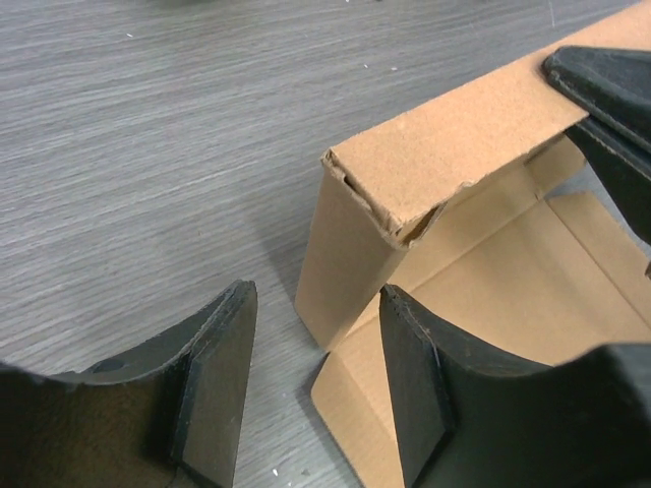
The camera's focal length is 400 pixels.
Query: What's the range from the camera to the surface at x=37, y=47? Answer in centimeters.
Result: Approximately 22.5 cm.
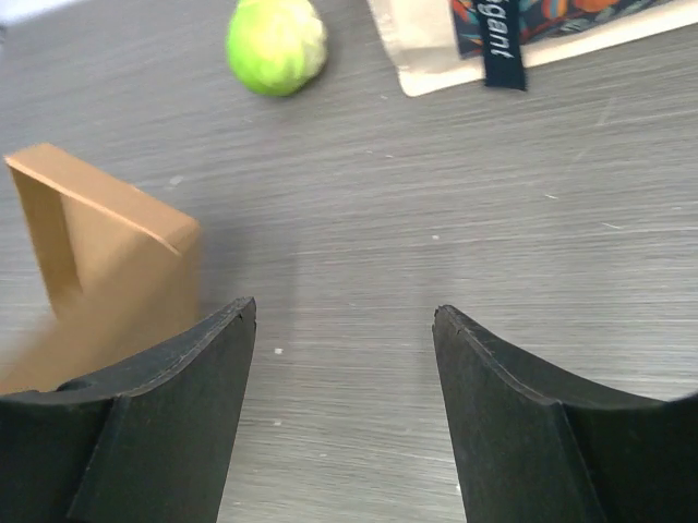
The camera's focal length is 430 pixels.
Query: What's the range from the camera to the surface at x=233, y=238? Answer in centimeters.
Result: Approximately 43.5 cm.
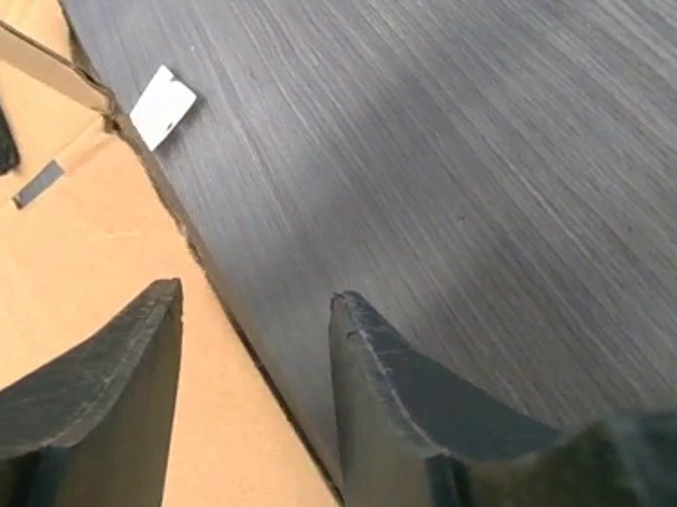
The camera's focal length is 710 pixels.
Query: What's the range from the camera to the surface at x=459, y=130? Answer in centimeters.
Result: Approximately 31.3 cm.
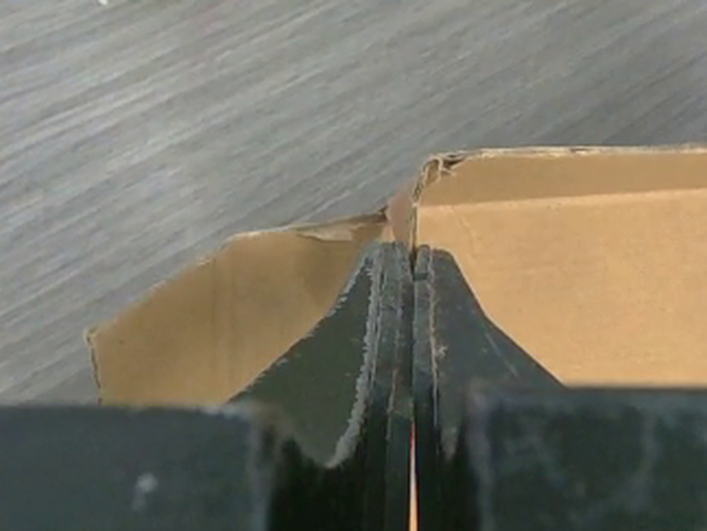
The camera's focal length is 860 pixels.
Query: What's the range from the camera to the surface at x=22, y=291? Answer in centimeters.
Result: Approximately 28.1 cm.
